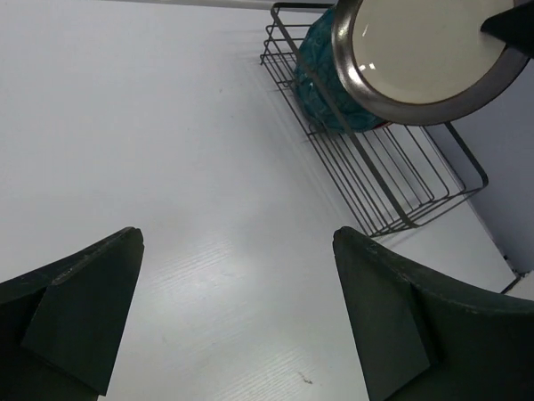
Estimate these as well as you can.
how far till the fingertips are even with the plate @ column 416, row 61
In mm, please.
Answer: about 309 mm
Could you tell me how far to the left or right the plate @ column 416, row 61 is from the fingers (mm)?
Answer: right: 209 mm
